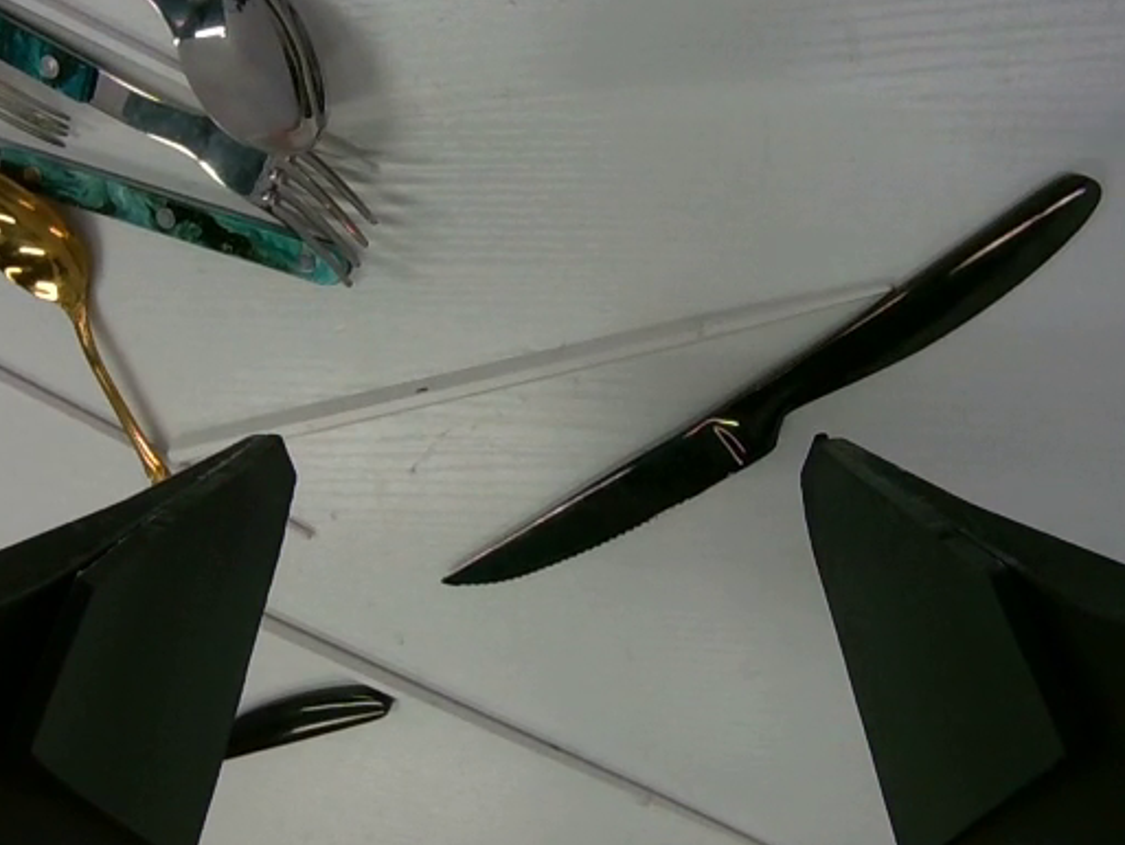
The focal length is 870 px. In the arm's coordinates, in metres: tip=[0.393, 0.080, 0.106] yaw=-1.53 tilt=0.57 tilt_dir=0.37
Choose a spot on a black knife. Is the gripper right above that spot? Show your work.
Black knife: at (994, 260)
Spot straight below the gripper: (619, 298)
Offset right in the image ~ 0.095 m
Offset up in the image ~ 0.015 m
Image right, in the arm's axes = (cos(yaw), sin(yaw)) = (cos(-1.53), sin(-1.53)) = (0.041, -0.999)
Image up, in the arm's axes = (-sin(yaw), cos(yaw)) = (0.999, 0.041)
Move = offset right * image right + offset up * image up = 0.095 * (0.041, -0.999) + 0.015 * (0.999, 0.041) = (0.019, -0.094) m
Target = tip + move = (0.393, 0.080) + (0.019, -0.094) = (0.412, -0.014) m
Length of the move = sqrt(0.019**2 + (-0.094)**2) = 0.096 m
Lined up (within 0.02 m)? 0.096 >= 0.02, so no
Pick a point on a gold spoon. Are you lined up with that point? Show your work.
Gold spoon: at (9, 222)
Spot straight below the gripper: (619, 298)
Offset right in the image ~ -0.185 m
Offset up in the image ~ 0.020 m
Image right, in the arm's axes = (cos(yaw), sin(yaw)) = (cos(-1.53), sin(-1.53)) = (0.041, -0.999)
Image up, in the arm's axes = (-sin(yaw), cos(yaw)) = (0.999, 0.041)
Move = offset right * image right + offset up * image up = -0.185 * (0.041, -0.999) + 0.020 * (0.999, 0.041) = (0.012, 0.186) m
Target = tip + move = (0.393, 0.080) + (0.012, 0.186) = (0.405, 0.266) m
Length of the move = sqrt(0.012**2 + 0.186**2) = 0.186 m
Lined up (within 0.02 m)? 0.186 >= 0.02, so no
